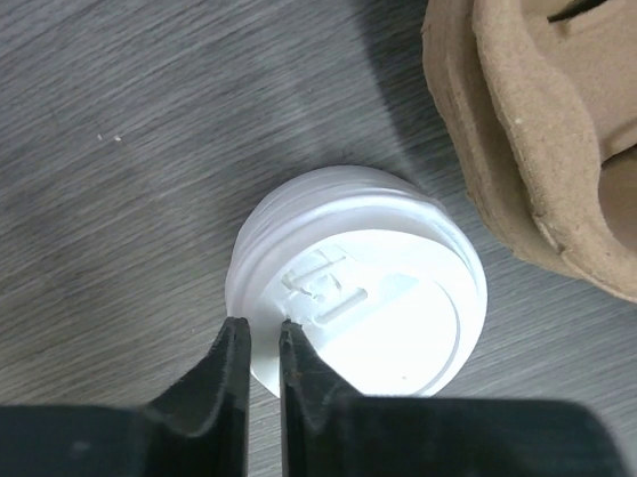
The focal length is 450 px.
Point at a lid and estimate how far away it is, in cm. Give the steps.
Position in the image: (388, 305)
Opposite edges: (254, 311), (484, 313)
Size in pixels = sqrt((484 - 254)**2 + (313 - 311)**2) = 230 px
True size ~ 7.6 cm
Depth = focal length * true size / size in pixels = 450 * 7.6 / 230 = 14.9 cm
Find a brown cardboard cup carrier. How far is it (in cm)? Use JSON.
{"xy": [532, 75], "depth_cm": 9.1}
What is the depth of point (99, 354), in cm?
19.8
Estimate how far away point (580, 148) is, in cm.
9.4
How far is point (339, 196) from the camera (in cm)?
14.0
